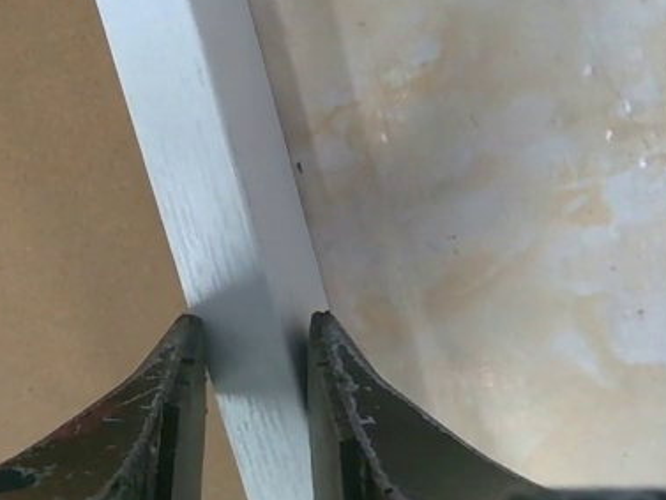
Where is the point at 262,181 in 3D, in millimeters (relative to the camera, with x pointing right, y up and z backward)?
(-13, 13, -141)

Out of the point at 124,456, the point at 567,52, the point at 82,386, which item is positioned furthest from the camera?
the point at 82,386

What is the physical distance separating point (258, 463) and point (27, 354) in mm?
80

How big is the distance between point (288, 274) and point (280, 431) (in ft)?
0.096

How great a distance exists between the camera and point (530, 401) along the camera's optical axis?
0.158 metres

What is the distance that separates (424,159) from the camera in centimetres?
14.9

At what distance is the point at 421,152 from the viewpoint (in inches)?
5.84

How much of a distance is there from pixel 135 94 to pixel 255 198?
0.028 m

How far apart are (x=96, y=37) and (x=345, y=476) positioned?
0.367 feet

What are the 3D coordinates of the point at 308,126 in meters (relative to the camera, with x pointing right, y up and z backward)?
(-0.005, 0.025, -0.153)

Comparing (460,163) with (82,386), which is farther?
(82,386)

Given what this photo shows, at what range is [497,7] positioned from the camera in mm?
136

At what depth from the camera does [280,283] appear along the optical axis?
0.141 m

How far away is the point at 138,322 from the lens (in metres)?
0.179

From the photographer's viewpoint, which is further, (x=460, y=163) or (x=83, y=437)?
(x=460, y=163)

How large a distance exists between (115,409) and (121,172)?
85 millimetres

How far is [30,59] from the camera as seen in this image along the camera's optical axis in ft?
0.539

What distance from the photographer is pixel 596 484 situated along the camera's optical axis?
0.524ft

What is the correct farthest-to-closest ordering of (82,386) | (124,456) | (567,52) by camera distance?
(82,386) → (567,52) → (124,456)

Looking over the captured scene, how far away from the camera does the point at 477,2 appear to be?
13.7 centimetres

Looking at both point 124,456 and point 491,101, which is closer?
point 124,456

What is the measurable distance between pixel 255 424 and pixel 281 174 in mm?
49

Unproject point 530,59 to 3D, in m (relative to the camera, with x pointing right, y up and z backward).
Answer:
(0.035, 0.034, -0.137)
